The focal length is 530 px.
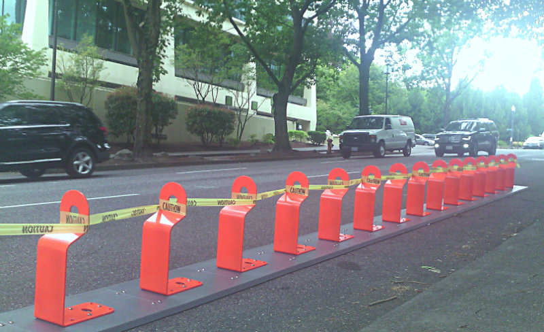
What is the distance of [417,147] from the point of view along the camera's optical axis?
5181 cm

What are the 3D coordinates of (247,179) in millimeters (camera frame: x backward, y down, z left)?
(-5781, 146, 265)

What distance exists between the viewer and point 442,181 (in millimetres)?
9523

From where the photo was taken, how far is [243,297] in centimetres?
486

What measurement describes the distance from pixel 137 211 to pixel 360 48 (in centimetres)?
3062

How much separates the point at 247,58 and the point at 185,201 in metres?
27.4

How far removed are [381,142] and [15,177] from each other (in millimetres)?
17350

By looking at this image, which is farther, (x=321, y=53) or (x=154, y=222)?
(x=321, y=53)

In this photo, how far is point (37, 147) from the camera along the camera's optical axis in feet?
46.8

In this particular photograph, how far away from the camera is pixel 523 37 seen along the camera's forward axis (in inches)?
1152

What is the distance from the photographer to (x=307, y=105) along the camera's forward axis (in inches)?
2184

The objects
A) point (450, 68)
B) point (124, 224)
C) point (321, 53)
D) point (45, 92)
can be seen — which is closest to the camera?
point (124, 224)

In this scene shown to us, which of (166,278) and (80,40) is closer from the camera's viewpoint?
(166,278)

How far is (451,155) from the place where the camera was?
31188 millimetres

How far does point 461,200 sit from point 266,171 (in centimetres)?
804

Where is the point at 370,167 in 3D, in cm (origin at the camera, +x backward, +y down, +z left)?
(-763, 1, -143)

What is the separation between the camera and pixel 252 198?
5.71 meters

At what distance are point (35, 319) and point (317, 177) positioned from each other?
39.7 feet

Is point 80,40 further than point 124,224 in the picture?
Yes

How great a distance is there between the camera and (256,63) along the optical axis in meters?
35.6

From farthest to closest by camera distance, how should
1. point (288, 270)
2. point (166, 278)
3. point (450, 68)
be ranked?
point (450, 68) > point (288, 270) > point (166, 278)

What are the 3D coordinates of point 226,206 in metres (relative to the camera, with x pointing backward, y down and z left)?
(-5.70, 0.44, 0.49)

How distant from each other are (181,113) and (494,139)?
19.0 meters
